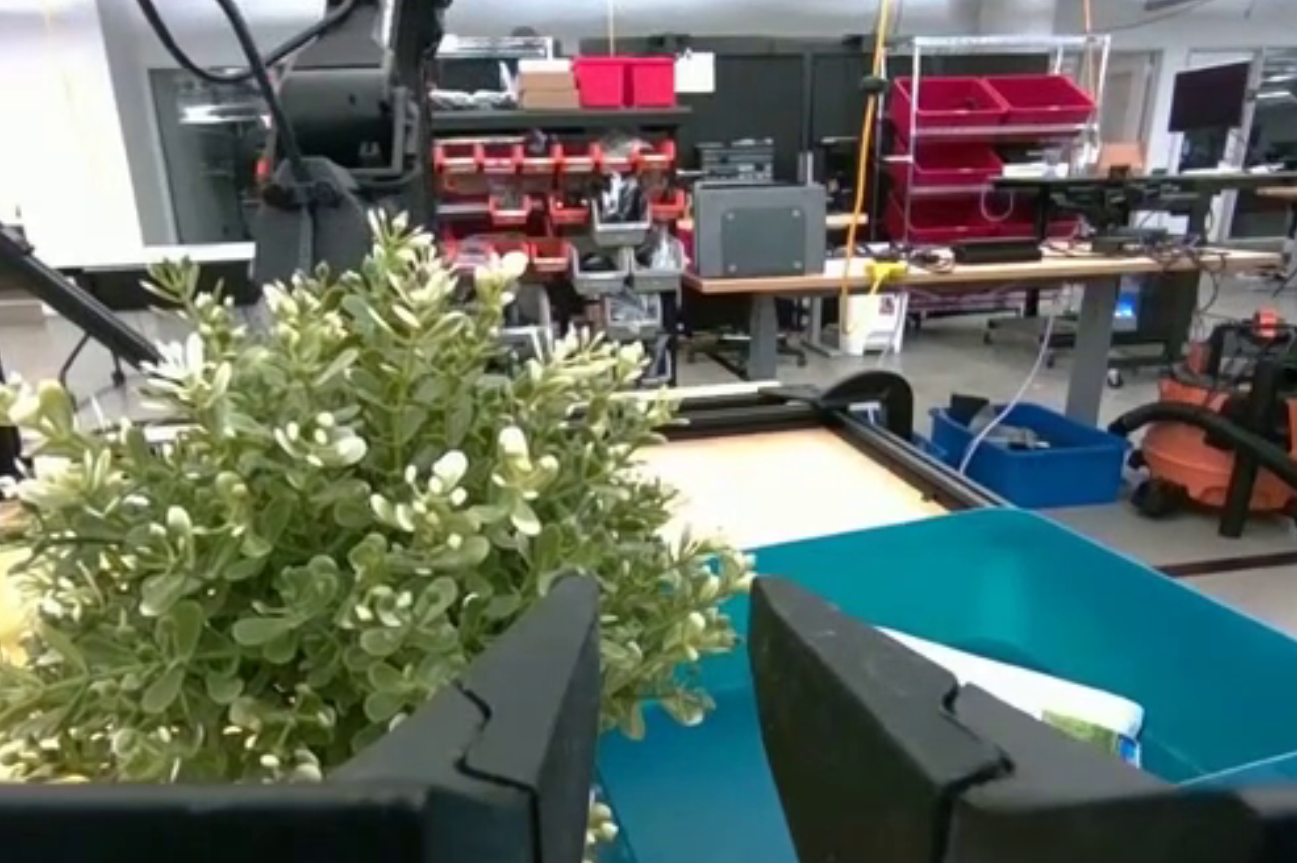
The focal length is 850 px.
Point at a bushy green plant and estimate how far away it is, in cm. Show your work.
Location: (288, 559)
Edges: (4, 543), (635, 460)
Apparent size = √((635 - 4)² + (543 - 460)²) = 636 px
Actual size ≈ 13.8 cm
Distance = focal length · actual size / apparent size = 850 · 13.8 / 636 = 18.4 cm
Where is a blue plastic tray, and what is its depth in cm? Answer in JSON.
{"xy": [990, 580], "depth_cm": 42.5}
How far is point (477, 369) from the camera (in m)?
0.184
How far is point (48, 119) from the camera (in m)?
4.085
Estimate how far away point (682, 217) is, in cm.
220.1
